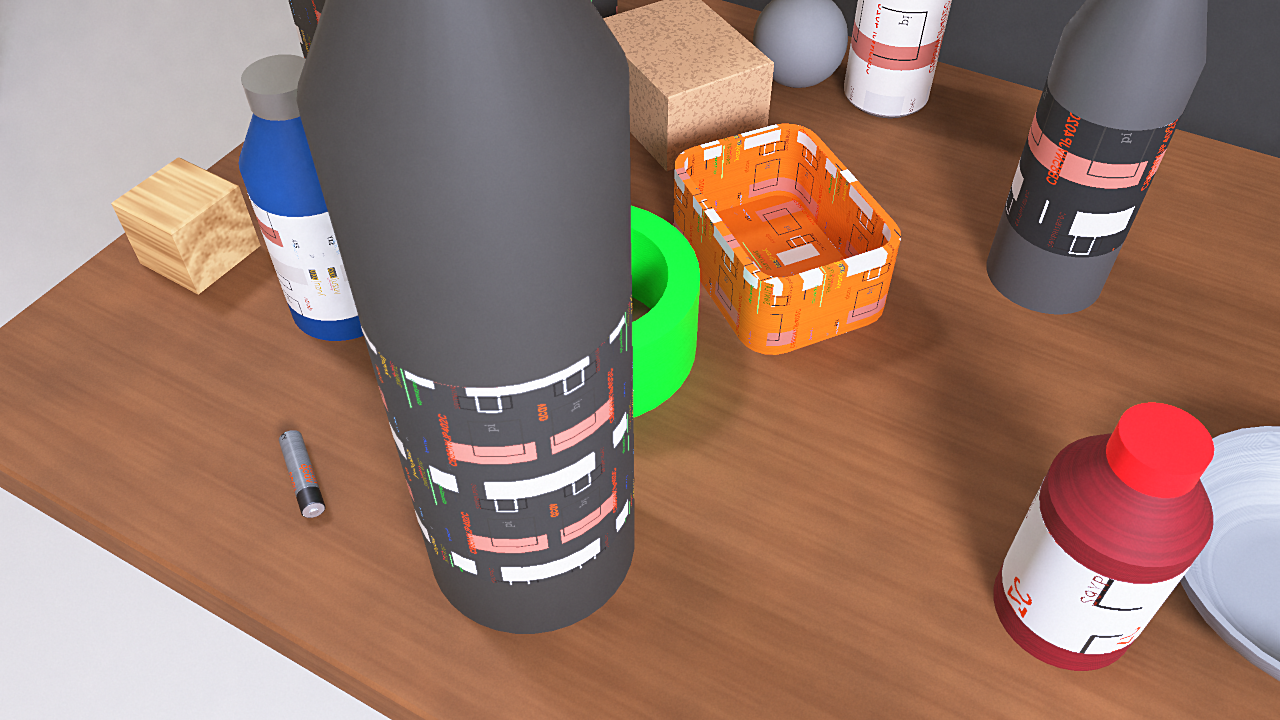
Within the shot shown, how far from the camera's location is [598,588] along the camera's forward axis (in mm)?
424

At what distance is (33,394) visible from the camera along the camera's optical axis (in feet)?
1.68

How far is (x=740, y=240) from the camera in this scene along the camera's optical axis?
1.900 ft

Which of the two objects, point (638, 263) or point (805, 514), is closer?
point (805, 514)

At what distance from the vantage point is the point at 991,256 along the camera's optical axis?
56.0 centimetres

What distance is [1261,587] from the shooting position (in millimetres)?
437

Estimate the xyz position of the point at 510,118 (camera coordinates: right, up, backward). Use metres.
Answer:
(-0.031, 0.057, -0.252)

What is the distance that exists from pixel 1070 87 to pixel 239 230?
16.35 inches

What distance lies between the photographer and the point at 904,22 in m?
0.60

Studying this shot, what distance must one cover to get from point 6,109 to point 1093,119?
207.8 cm

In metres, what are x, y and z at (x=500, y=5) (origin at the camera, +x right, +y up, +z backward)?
(-0.032, 0.081, -0.244)

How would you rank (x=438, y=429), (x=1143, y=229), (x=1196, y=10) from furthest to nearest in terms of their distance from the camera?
(x=1143, y=229)
(x=1196, y=10)
(x=438, y=429)

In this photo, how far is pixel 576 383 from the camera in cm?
32.5

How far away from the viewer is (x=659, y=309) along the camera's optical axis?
48.2 cm

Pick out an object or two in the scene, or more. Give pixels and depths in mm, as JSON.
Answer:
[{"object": "bottle", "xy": [1107, 538], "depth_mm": 360}, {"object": "block", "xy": [187, 224], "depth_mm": 530}]

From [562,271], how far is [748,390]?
240 mm

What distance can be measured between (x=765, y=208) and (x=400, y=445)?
11.87 inches

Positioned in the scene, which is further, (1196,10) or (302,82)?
(1196,10)
